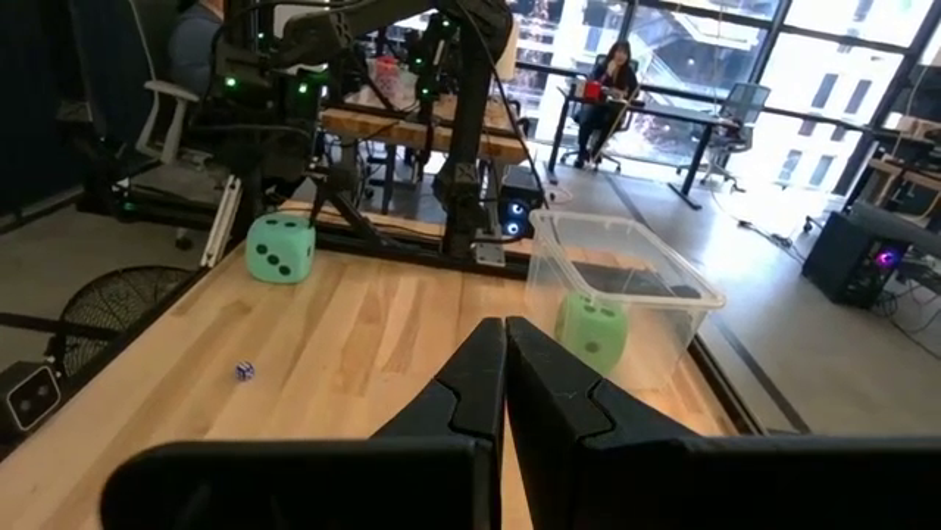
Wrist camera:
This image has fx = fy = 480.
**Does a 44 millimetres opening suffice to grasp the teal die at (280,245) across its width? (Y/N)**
N

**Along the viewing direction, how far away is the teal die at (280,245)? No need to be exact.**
674 millimetres

